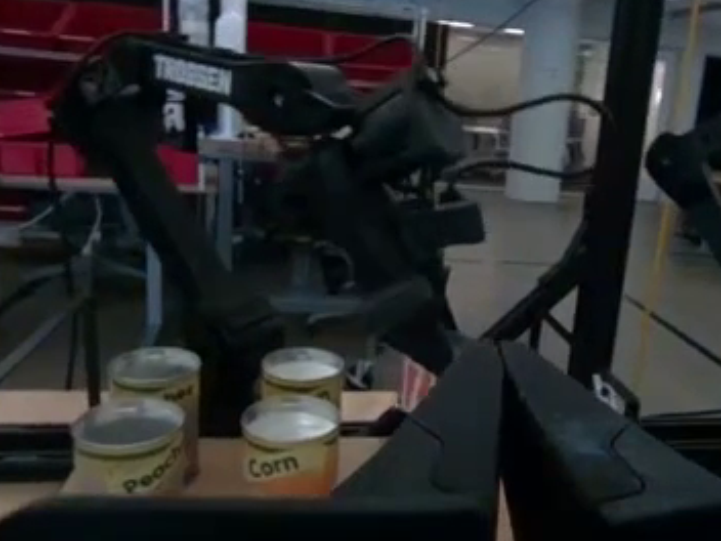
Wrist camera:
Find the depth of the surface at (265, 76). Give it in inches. 20.4 inches, roughly.
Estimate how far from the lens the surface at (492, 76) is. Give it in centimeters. 507.5 centimeters from the camera.
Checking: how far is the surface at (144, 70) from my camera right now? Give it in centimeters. It's 60.4 centimeters away.
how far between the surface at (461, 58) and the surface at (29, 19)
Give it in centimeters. That's roughly 284.6 centimeters.
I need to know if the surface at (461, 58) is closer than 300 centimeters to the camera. No.
